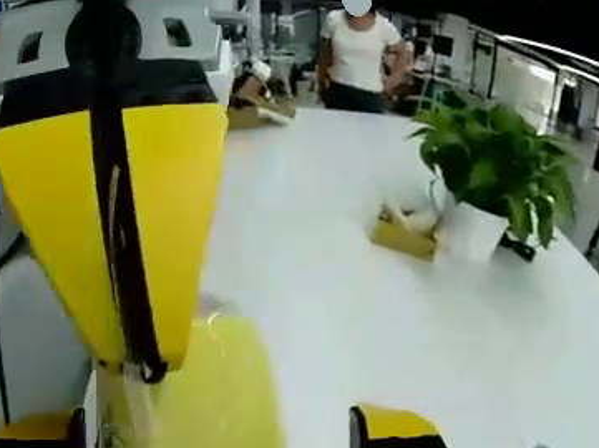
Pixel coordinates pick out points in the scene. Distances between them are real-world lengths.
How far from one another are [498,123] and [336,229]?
1.302 feet

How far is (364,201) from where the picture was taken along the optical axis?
2.829ft

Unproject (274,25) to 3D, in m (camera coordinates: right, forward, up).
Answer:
(-0.243, 5.293, 3.379)

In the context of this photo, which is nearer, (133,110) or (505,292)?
(133,110)

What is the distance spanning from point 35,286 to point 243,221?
445 millimetres

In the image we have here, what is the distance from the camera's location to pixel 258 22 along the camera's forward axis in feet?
6.24

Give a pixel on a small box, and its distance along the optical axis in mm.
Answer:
(402,233), 665 mm

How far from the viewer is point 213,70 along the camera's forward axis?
0.299 feet

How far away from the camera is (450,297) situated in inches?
22.99

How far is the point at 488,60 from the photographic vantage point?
15.529ft

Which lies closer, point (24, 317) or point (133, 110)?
point (133, 110)

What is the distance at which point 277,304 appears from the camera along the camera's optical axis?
0.52 meters

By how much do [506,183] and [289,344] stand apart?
0.47m

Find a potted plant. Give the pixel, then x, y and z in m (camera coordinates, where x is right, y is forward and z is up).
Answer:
(498, 161), at (0.358, 0.543, 0.114)

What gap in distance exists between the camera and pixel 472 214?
0.62 m

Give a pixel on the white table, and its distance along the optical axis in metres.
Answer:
(349, 297), 0.556 metres

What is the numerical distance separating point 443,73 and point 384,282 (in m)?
5.60

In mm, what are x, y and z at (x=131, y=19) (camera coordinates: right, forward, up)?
(-49, 90, 69)

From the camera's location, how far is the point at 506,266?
699 millimetres

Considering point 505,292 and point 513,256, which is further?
point 513,256
